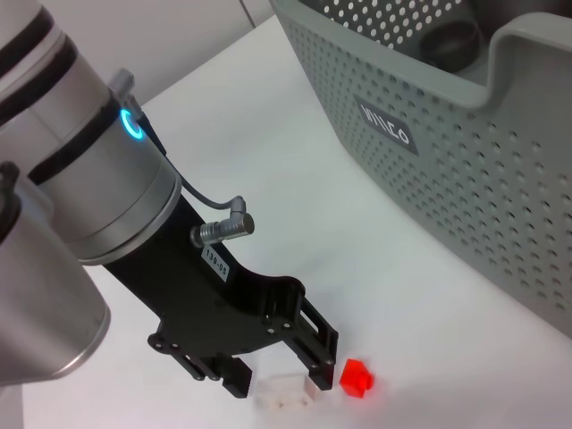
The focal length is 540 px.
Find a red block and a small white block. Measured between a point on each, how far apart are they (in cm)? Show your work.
Red block: at (356, 377), depth ≈ 30.1 cm
Small white block: at (284, 394), depth ≈ 31.5 cm
Difference in the image plane ≈ 4.2 cm
Depth difference = 31.5 - 30.1 = 1.4 cm
Distance = √(difference in the image plane² + depth difference²) = √(4.2² + 1.4²) = 4.4 cm
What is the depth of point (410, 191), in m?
0.322
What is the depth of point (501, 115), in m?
0.191
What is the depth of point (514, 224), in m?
0.236
